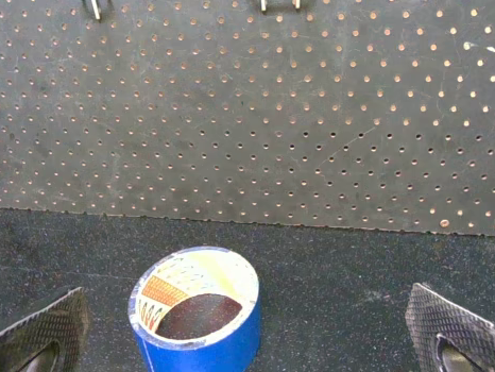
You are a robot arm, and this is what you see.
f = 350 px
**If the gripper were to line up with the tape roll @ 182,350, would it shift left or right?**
Left

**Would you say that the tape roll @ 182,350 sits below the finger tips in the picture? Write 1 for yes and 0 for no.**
1

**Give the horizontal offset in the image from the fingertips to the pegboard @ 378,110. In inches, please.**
Right: 4.5 in

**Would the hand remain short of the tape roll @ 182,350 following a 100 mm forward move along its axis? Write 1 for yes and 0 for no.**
0

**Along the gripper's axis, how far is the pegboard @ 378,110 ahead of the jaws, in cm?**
23.7 cm

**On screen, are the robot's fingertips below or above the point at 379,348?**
Above

